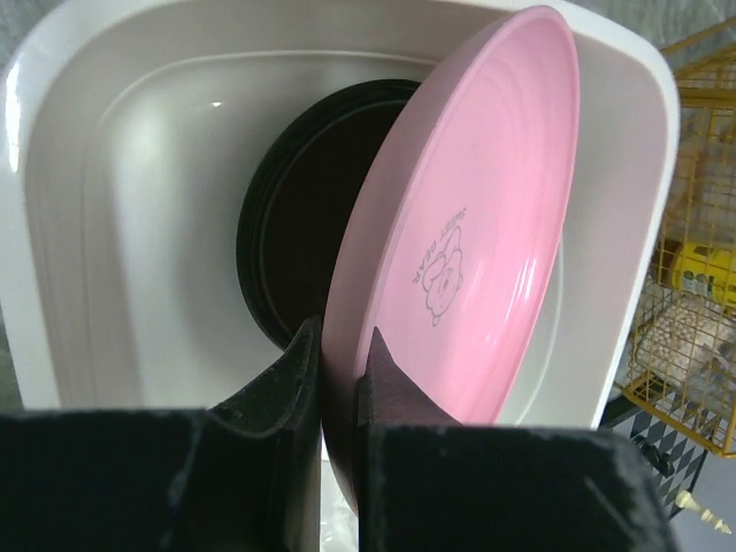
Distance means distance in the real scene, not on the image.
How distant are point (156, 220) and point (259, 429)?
0.151 m

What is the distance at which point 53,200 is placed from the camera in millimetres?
142

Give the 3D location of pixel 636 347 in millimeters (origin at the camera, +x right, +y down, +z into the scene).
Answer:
(211, 54, 348)

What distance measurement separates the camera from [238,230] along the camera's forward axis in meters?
0.199

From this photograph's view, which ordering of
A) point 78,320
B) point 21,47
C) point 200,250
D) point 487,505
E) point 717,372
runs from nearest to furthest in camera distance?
point 487,505, point 21,47, point 78,320, point 200,250, point 717,372

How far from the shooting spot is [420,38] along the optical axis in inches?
6.97

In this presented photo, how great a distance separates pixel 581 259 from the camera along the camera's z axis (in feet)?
0.873

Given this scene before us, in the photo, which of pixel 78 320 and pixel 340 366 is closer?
pixel 340 366

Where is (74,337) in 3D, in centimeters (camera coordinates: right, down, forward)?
(-11.2, 2.2, 17.1)

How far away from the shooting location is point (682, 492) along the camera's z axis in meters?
0.639

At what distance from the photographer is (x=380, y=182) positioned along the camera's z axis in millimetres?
102

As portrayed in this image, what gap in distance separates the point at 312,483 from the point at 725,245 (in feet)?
1.023

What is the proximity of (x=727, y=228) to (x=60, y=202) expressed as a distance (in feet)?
1.121

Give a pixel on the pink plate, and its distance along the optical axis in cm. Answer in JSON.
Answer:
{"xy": [483, 219], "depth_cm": 20.6}

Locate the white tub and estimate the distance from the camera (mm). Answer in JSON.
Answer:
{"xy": [69, 173], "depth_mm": 153}

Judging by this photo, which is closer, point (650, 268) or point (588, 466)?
point (588, 466)

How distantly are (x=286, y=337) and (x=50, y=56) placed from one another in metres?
0.151

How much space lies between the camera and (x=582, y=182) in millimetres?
254

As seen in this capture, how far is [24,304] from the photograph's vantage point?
116 millimetres
